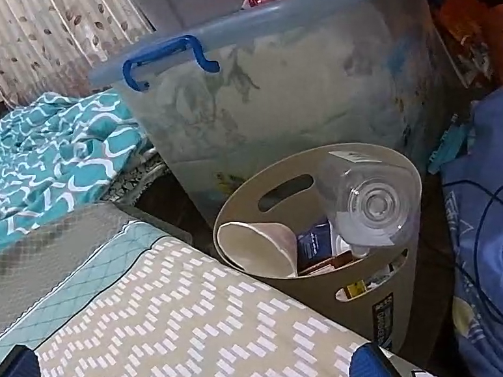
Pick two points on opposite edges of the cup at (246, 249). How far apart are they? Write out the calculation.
True span ≈ 7.5 cm
Edges: (219, 248), (296, 251)
Apparent span = √((296 − 219)² + (251 − 248)²) = 77 px
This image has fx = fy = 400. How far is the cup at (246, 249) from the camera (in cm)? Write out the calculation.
Depth = focal length × true span / apparent span = 400 × 7.5 / 77 = 39.0 cm
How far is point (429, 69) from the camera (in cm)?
56.9
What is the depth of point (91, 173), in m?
0.722
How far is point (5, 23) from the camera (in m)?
1.714
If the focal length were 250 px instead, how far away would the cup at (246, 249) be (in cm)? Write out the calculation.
Depth = focal length × true span / apparent span = 250 × 7.5 / 77 = 24.4 cm
